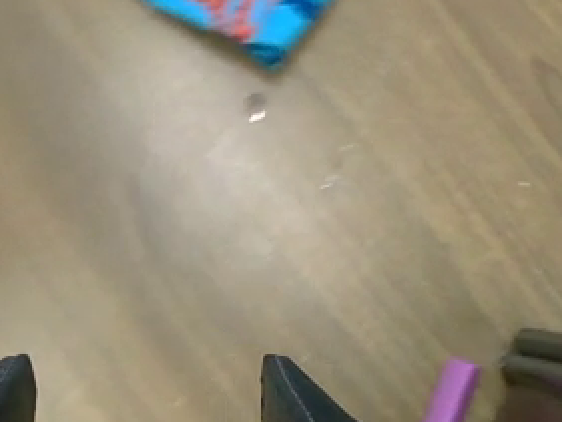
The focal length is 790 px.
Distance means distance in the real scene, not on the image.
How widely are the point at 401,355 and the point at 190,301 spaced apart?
0.260 feet

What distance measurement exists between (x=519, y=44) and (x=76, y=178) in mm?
172

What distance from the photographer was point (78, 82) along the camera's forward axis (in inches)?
11.99

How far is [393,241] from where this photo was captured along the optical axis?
0.29 m

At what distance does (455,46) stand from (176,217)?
12.2 centimetres

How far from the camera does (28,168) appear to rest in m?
0.30

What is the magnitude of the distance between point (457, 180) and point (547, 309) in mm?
56

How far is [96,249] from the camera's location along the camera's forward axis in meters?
0.29

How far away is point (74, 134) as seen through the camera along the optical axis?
0.30 metres

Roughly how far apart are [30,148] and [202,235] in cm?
7.6

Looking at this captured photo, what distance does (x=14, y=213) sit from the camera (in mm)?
296

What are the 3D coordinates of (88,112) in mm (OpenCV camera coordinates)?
(-75, -38, 303)

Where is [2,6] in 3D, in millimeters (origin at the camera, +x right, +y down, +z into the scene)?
(-112, -82, 310)

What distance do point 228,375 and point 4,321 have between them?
0.09m

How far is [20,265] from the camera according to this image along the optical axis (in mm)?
293

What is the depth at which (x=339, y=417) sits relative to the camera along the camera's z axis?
0.361ft

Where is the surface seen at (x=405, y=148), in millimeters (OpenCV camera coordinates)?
(45, -23, 300)

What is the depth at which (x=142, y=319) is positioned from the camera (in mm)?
289
